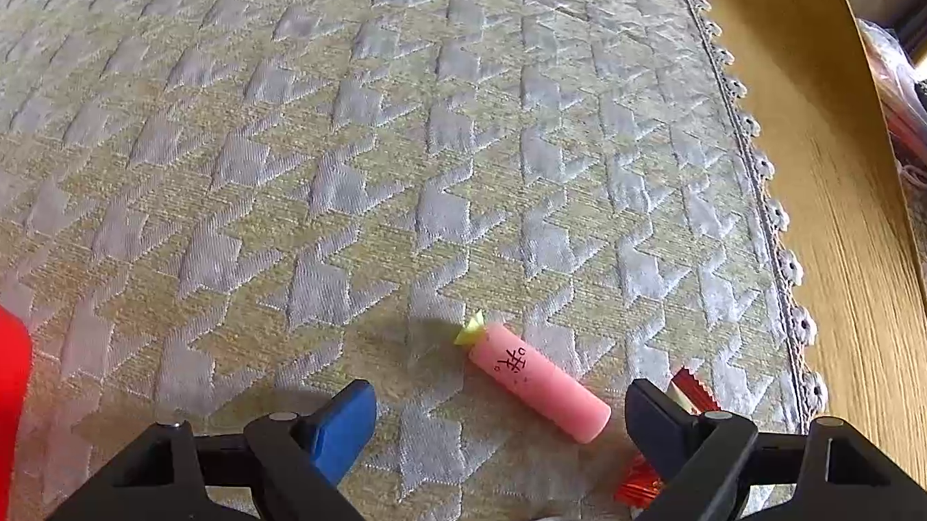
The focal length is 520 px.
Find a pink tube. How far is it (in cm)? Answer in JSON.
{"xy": [532, 376], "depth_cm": 17.0}
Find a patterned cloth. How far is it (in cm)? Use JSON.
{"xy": [268, 129], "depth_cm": 19.9}
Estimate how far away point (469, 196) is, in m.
0.212
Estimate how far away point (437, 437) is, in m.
0.166
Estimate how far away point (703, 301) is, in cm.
22.5
